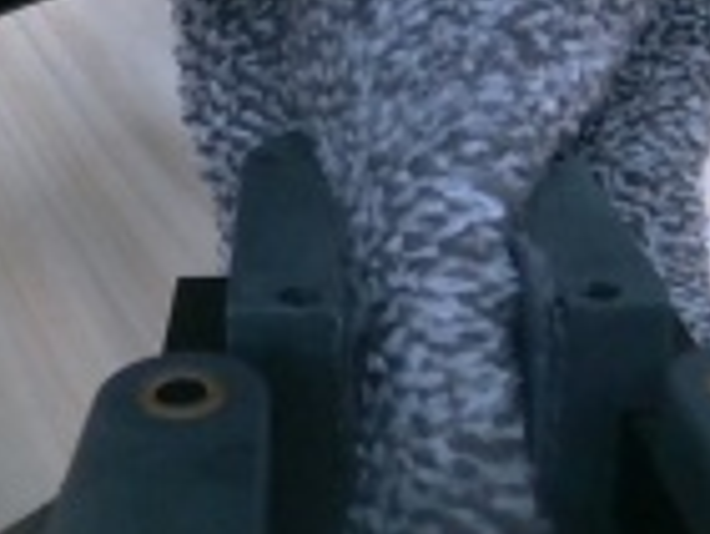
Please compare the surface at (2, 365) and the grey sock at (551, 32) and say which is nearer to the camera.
The grey sock at (551, 32)
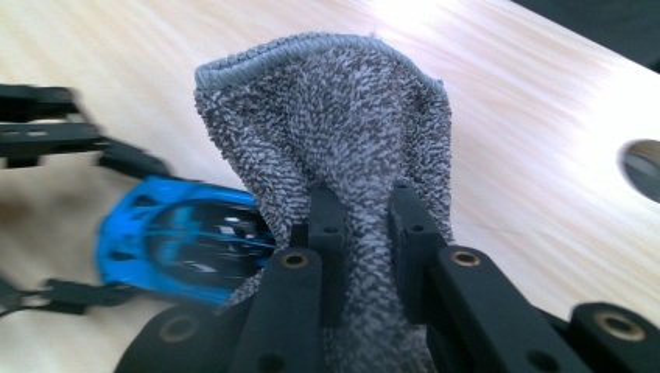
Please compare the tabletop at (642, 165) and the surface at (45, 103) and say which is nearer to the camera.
The surface at (45, 103)
